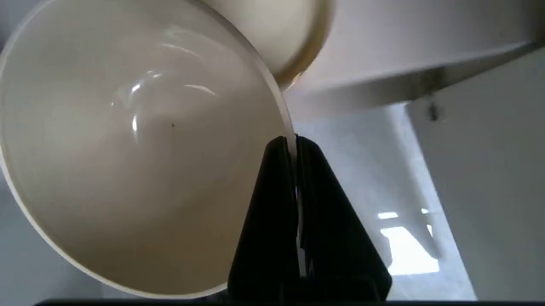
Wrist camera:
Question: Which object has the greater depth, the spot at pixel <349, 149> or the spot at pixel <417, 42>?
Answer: The spot at pixel <349, 149>

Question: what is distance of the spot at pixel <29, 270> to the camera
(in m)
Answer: About 0.589 m

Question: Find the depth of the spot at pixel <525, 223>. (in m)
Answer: About 0.300 m

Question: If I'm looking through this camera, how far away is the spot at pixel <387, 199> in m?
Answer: About 0.615 m

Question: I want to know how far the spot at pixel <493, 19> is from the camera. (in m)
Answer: About 0.223 m

